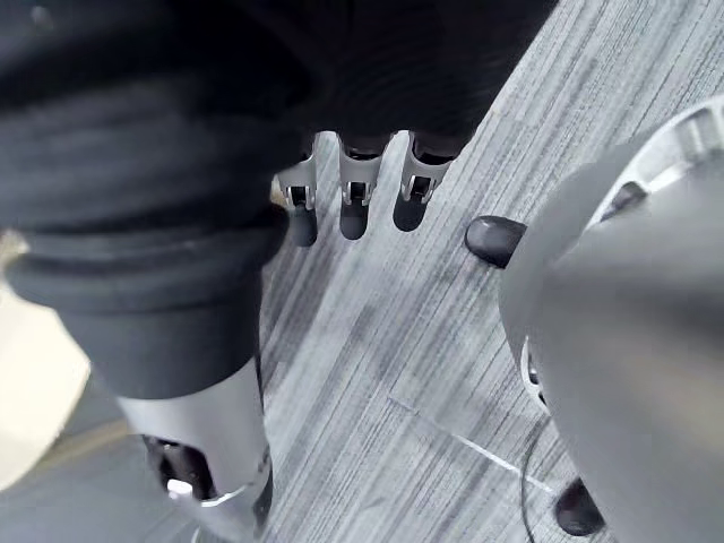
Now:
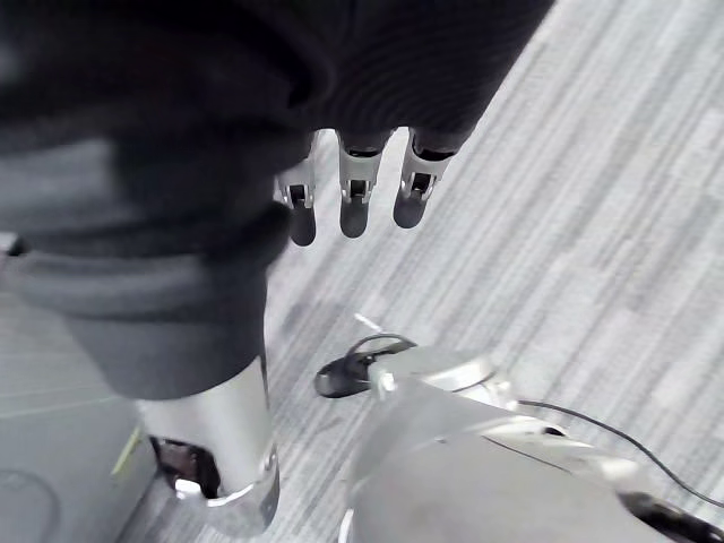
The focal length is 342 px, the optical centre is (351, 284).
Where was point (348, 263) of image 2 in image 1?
[378, 331]
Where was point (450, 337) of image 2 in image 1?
[495, 414]
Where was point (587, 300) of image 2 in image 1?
hidden
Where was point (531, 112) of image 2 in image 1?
[596, 138]
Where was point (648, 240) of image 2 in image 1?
out of view
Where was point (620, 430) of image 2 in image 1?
hidden
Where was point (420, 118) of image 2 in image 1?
on the gripper
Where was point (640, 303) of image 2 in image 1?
hidden
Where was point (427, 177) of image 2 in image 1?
on the gripper
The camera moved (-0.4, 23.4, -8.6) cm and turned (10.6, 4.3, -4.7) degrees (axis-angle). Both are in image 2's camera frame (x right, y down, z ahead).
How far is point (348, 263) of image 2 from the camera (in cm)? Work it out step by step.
In image 1: (378, 331)
Lens distortion: small
With the camera's turn undone = (378, 331) rotated by (-10.6, -4.3, 4.7) degrees = (346, 399)
Shift in y = 399 - 263 = 136 px
Pixels from centre = 399 - 284 = 115 px
Depth = (focal length · move down - pixels from centre · move ahead) / shift = (342 · 23.4 - 115 · (-8.6)) / 136 = (8002.8 - (-989)) / 136 = 8991.8 / 136 = 66.1 cm
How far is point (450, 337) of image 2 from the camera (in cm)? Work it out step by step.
In image 1: (495, 414)
Lens distortion: small
With the camera's turn undone = (495, 414) rotated by (-10.6, -4.3, 4.7) degrees = (463, 499)
Shift in y = 499 - 337 = 162 px
Pixels from centre = 499 - 284 = 215 px
Depth = (focal length · move down - pixels from centre · move ahead) / shift = (342 · 23.4 - 215 · (-8.6)) / 162 = (8002.8 - (-1849)) / 162 = 9851.8 / 162 = 60.8 cm
